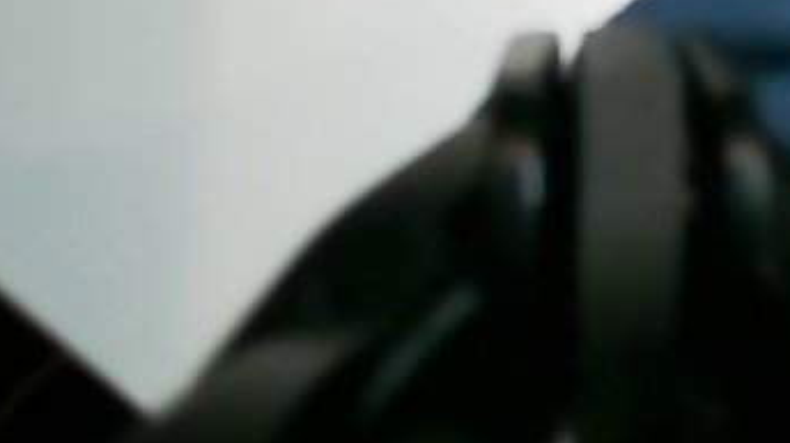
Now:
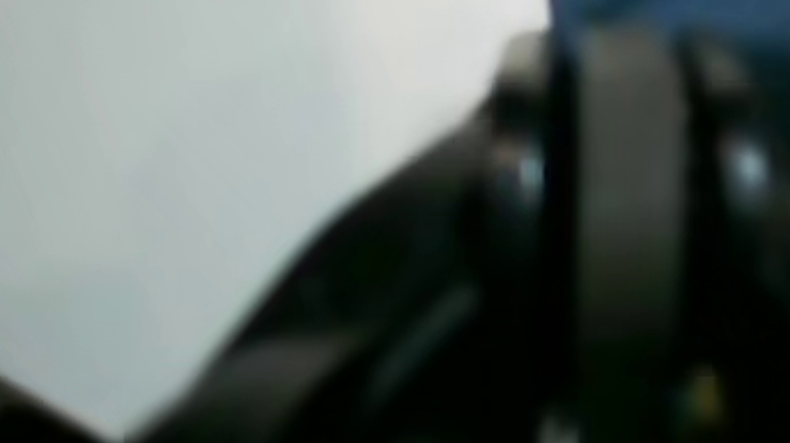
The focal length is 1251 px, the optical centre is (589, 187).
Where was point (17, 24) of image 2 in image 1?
out of view
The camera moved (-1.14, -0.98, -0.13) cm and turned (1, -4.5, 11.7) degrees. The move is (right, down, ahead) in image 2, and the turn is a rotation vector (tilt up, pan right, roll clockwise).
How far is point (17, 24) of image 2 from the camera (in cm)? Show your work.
Same point in image 1: out of view, so can't triangulate
Depth by eye: about 17.6 cm
